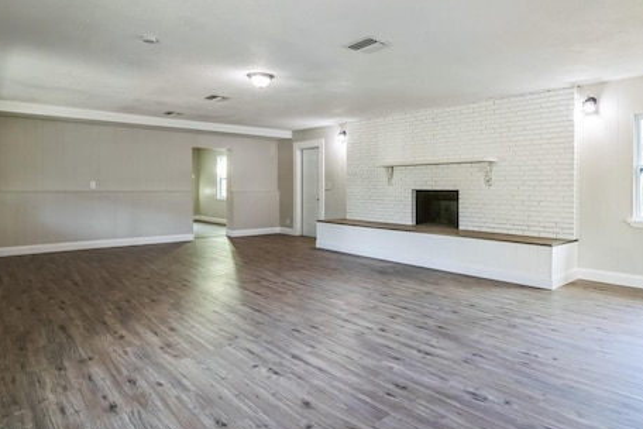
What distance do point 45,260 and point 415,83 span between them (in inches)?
237

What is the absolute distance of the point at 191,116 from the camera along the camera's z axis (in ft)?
25.4

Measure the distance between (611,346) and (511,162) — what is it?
10.2 ft

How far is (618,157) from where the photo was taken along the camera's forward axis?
4765mm

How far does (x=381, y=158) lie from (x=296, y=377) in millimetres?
5432

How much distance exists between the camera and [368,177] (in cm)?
786

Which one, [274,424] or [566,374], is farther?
[566,374]

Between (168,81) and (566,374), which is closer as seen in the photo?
(566,374)

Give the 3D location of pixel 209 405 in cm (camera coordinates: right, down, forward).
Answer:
(-58, 100, 238)

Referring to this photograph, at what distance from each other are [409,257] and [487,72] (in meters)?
2.89

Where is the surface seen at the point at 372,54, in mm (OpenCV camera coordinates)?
(489, -1509, 3907)

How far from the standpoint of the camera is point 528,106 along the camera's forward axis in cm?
542

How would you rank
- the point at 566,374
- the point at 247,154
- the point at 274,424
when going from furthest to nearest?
the point at 247,154 > the point at 566,374 > the point at 274,424

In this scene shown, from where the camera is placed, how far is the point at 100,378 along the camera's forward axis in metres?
2.73

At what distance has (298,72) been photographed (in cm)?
461

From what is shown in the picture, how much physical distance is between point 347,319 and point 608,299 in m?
2.72

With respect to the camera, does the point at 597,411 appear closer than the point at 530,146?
Yes

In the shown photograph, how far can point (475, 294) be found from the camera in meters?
4.55

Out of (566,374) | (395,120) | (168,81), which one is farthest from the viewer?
(395,120)

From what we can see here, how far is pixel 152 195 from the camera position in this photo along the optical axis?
8710 mm

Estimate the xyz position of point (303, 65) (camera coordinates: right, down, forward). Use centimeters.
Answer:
(-18, -154, 434)

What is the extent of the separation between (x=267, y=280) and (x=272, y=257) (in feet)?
5.37

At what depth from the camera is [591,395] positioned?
7.74 feet
